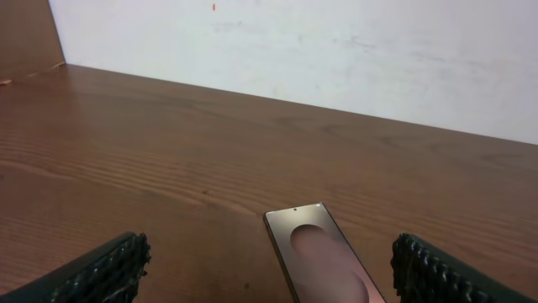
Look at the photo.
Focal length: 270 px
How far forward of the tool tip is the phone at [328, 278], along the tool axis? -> 10.5 cm.
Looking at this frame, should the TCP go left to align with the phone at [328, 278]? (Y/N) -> N.
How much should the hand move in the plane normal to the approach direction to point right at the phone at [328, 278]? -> Right by 5.3 cm / down by 14.4 cm.
